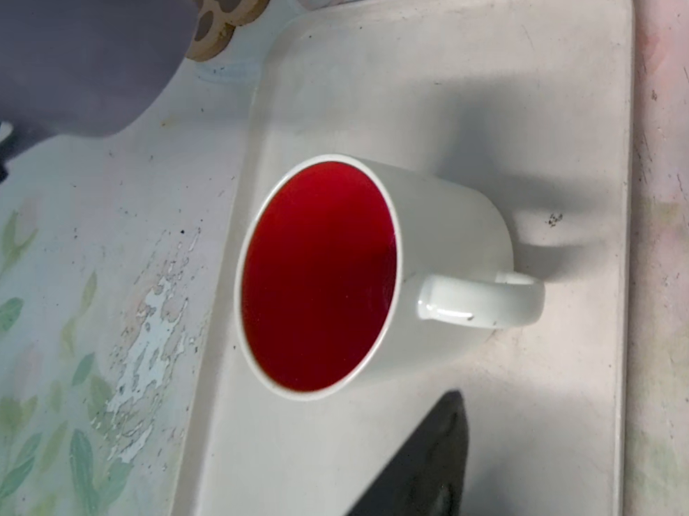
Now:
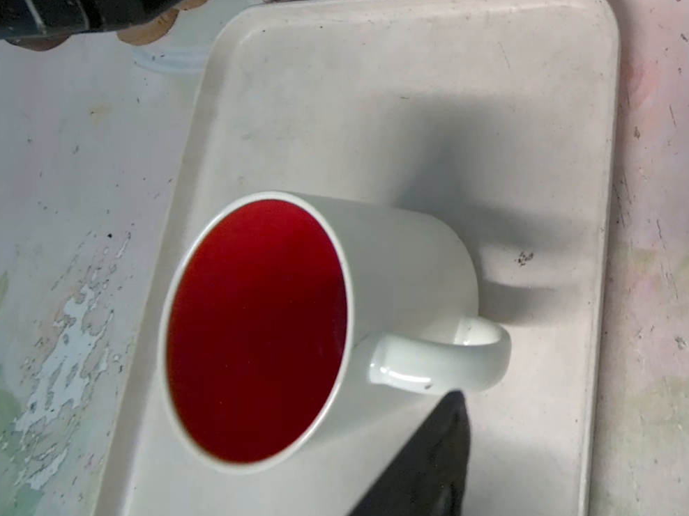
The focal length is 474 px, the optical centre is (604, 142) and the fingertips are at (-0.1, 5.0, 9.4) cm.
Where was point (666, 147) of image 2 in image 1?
[682, 106]
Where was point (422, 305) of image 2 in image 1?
[463, 259]
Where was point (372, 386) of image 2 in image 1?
[420, 321]
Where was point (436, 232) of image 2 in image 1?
[473, 199]
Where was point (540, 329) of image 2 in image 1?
[571, 283]
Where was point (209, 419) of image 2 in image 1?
[278, 356]
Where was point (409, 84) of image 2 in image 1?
[441, 71]
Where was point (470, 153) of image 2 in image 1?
[500, 128]
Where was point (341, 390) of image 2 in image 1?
[392, 324]
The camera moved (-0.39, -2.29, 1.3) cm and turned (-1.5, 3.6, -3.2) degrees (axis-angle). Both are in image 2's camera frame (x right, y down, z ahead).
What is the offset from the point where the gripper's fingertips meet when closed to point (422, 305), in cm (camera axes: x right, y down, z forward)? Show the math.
In image 1: (463, 259)
Lens distortion: small
Corrected for the turn = (463, 259) rotated by (1.5, -3.6, 3.2) degrees = (425, 239)
Shift in y = 239 - 305 = -66 px
Pixels from centre = 239 - 142 = 97 px
Depth = (focal length × move down - pixels from centre × move ahead) / shift = (474 × (-2.29) - 97 × 1.3) / (-66) = (-1085.46 - 126.1) / (-66) = -1211.56 / (-66) = 18.4 cm
Right of the camera ≈ -7.1 cm
Down from the camera ≈ 6.0 cm
From the fingertips = (right, down, depth) - fingertips = (-7.1, 6.0, 18.4) - (-0.1, 5.0, 9.4) = (-7.0, 1.0, 9.0) cm
Between the fingers? no
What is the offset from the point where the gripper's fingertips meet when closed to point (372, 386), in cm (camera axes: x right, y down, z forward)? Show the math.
In image 1: (420, 321)
Lens distortion: small
Corrected for the turn = (420, 321) rotated by (1.5, -3.6, 3.2) degrees = (377, 300)
Shift in y = 300 - 386 = -86 px
Pixels from centre = 300 - 142 = 158 px
Depth = (focal length × move down - pixels from centre × move ahead) / shift = (474 × (-2.29) - 158 × 1.3) / (-86) = (-1085.46 - 205.4) / (-86) = -1290.86 / (-86) = 15.0 cm
Right of the camera ≈ -7.4 cm
Down from the camera ≈ 7.3 cm
From the fingertips = (right, down, depth) - fingertips = (-7.4, 7.3, 15.0) - (-0.1, 5.0, 9.4) = (-7.3, 2.3, 5.6) cm
Between the fingers? no
